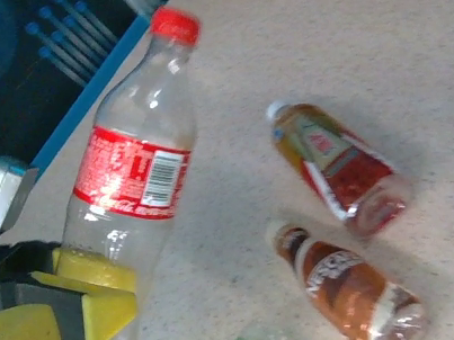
Query: If the brown bottle @ (352, 294) is handed over to where the held bottle @ (133, 180) sits, which way does it travel in the image, left or right?
Result: Left.
Query: A horizontal scan of the image sees the held bottle @ (133, 180) before the brown bottle @ (352, 294). At which edge, right or left, does the scan finish?
Result: Right.
Query: Sorting the held bottle @ (133, 180) and the brown bottle @ (352, 294) by pixel row counted from the top, smallest first, which ends up first in the list: the held bottle @ (133, 180) or the brown bottle @ (352, 294)?
Result: The held bottle.
